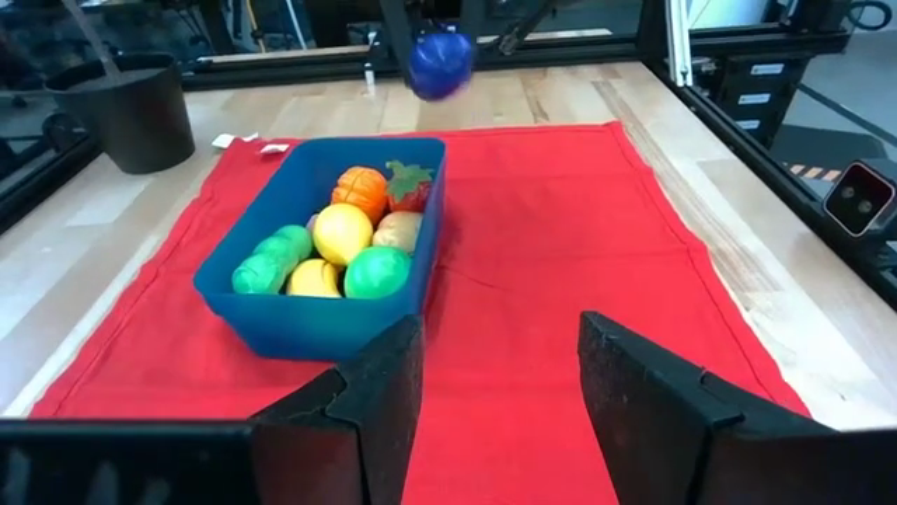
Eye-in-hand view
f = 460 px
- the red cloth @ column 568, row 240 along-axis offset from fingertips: 0.248 meters.
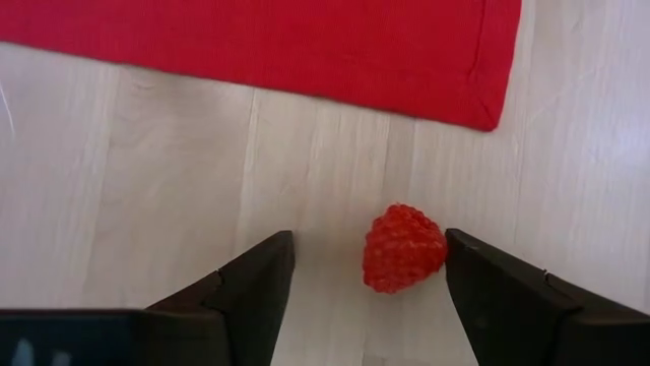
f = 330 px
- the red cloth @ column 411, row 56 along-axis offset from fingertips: 0.015 meters.
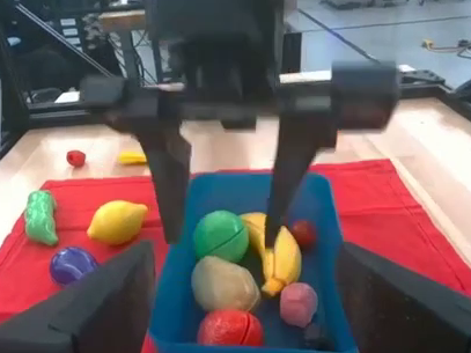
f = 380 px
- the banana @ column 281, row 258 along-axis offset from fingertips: 0.174 meters.
